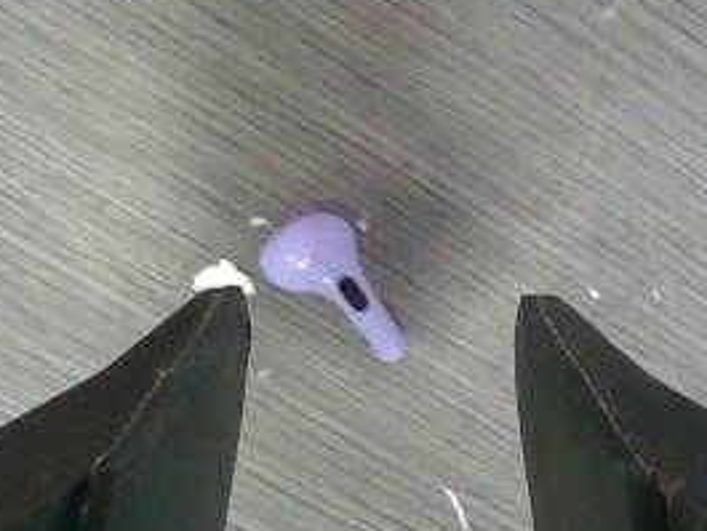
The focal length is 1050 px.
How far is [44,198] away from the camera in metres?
0.18

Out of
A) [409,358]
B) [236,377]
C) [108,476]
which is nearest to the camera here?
[108,476]

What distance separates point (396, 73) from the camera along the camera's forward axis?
0.584 ft

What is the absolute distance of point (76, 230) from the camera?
186 mm

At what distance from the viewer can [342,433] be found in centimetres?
20.2

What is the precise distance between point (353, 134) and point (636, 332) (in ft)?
0.21

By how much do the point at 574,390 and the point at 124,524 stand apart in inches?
1.76

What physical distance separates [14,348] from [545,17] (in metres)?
0.11

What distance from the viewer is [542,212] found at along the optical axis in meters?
0.19

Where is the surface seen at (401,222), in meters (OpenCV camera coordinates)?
(0.009, -0.008, 0.187)

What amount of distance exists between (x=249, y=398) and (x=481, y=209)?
0.06 metres

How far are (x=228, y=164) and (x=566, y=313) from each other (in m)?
0.07

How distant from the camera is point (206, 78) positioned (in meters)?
0.18

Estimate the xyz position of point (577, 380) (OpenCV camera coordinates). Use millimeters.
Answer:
(23, 11, 106)

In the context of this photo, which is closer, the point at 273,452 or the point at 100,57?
the point at 100,57

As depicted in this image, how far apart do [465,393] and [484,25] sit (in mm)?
69

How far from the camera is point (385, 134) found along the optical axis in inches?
7.15

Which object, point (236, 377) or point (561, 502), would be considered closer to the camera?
point (561, 502)

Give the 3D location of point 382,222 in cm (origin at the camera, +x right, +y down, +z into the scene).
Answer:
(0.5, -0.8, 18.7)

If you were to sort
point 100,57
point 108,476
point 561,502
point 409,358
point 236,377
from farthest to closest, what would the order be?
1. point 409,358
2. point 100,57
3. point 236,377
4. point 561,502
5. point 108,476

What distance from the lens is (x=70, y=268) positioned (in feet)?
0.62

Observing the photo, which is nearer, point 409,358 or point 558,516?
point 558,516

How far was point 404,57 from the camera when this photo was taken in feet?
0.58
